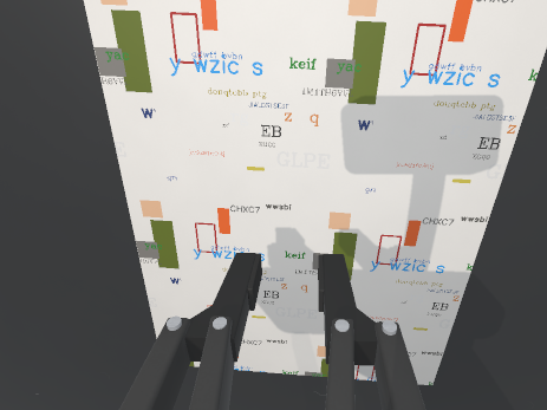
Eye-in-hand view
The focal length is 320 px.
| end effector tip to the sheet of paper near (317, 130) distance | 6.8 centimeters. |
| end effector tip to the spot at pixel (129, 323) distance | 16.4 centimeters. |
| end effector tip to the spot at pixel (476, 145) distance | 11.2 centimeters. |
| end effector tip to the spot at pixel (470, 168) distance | 10.8 centimeters. |
